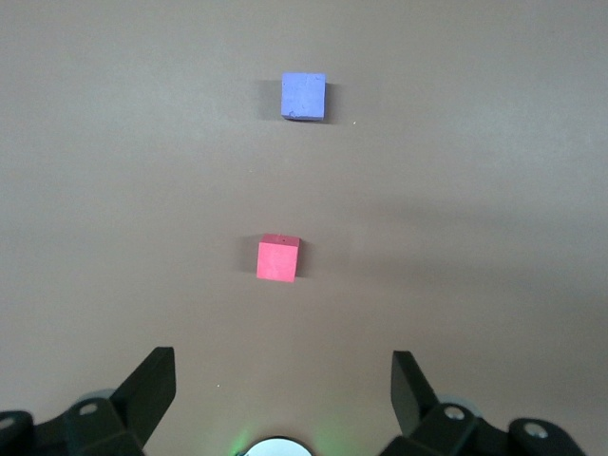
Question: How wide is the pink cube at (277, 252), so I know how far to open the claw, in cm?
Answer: 6.1cm

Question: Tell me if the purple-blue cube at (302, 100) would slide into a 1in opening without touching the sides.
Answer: nope

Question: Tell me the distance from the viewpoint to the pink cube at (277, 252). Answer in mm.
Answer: 571mm

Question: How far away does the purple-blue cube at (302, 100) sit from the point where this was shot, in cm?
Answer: 52.0cm

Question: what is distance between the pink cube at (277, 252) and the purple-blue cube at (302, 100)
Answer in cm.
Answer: 22.7cm

